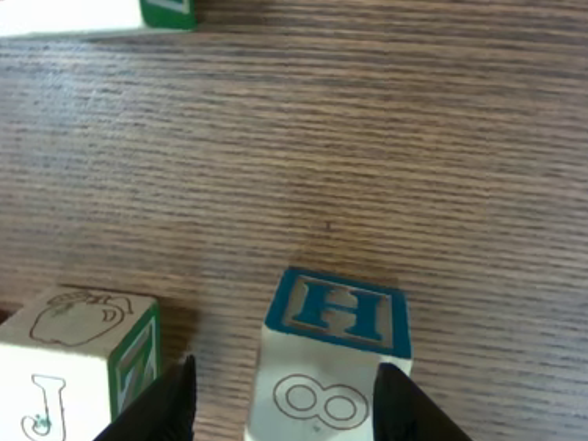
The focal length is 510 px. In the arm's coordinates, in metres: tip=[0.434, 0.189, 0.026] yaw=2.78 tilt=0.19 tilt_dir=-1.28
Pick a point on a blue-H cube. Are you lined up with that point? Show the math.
Blue-H cube: pixel (326, 374)
Where the gripper would land: (285, 371)
Gap right in the image ≈ 0.009 m
Gap up in the image ≈ 0.000 m
Image right, in the arm's axes = (cos(yaw), sin(yaw)) = (cos(2.78), sin(2.78)) = (-0.935, 0.354)
Image up, in the arm's axes = (-sin(yaw), cos(yaw)) = (-0.354, -0.935)
Move = gap right × image right + gap up × image up = 0.009 × (-0.935, 0.354) + 0.000 × (-0.354, -0.935) = (-0.008, 0.003) m
New position = tip + move = (0.434, 0.189) + (-0.008, 0.003) = (0.426, 0.192) m
Distance to move = √((-0.008)² + 0.003²) = 0.009 m
Lined up (within 0.02 m)? 0.009 < 0.02, so yes
